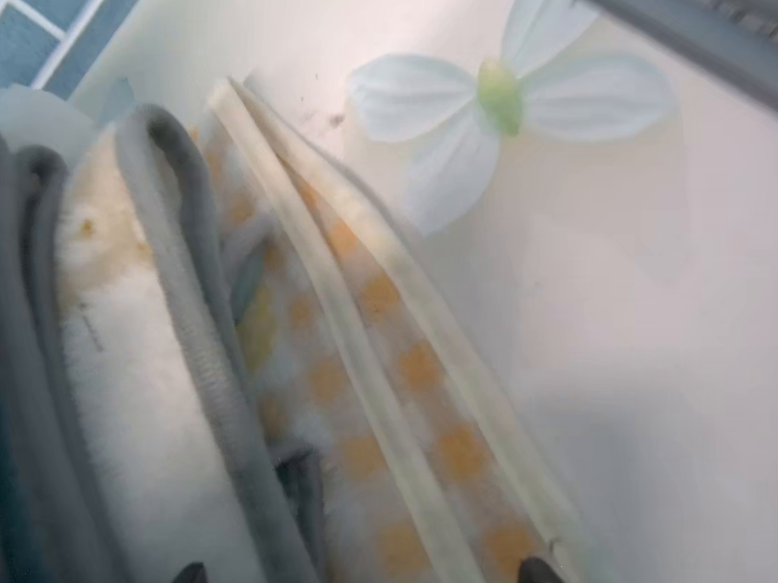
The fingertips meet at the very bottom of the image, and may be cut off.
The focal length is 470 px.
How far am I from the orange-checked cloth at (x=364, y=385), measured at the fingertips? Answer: 6.6 cm.
